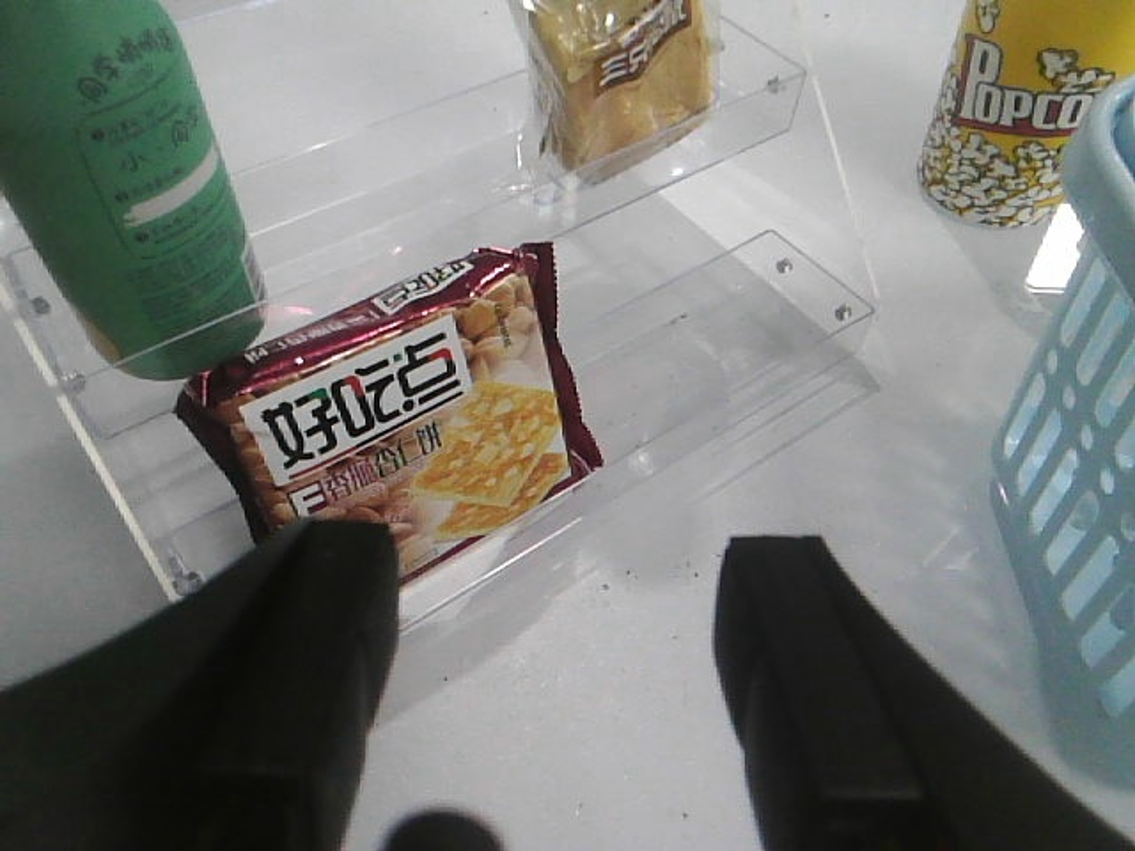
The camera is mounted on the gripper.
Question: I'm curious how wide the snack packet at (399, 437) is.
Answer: 13.7 centimeters.

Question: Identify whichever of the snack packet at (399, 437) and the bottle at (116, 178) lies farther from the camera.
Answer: The snack packet.

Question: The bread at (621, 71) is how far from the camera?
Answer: 35.1 centimeters.

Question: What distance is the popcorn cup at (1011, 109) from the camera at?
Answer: 47.9 centimeters.

